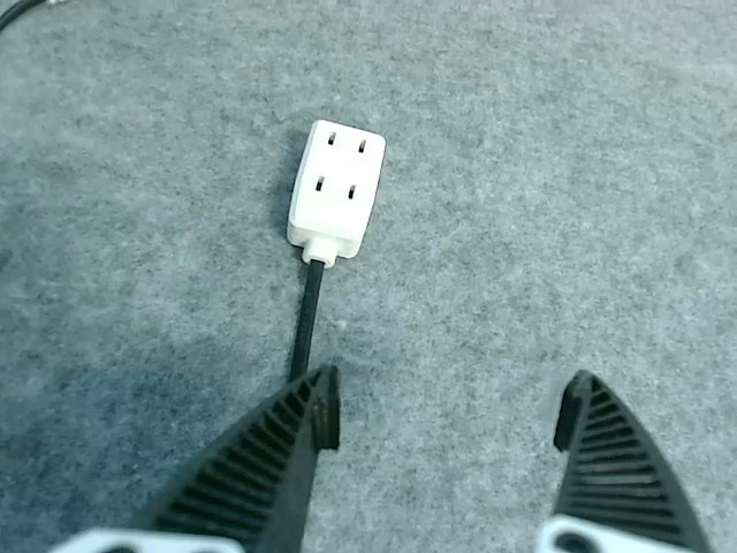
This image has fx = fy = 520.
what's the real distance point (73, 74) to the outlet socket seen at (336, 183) roughly 12.3 cm
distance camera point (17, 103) roughly 20.2 cm
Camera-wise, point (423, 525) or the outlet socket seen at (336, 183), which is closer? point (423, 525)
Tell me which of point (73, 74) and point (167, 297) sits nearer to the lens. point (167, 297)
